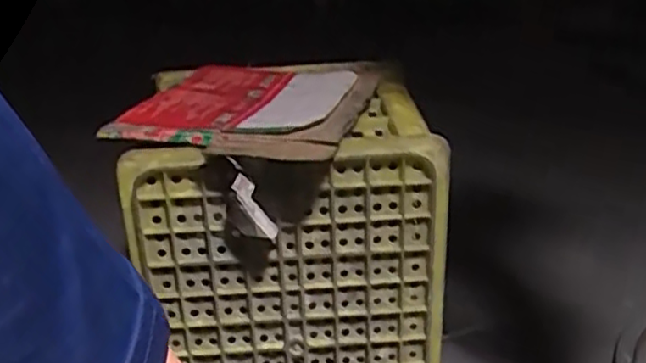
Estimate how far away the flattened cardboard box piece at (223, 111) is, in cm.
75.3
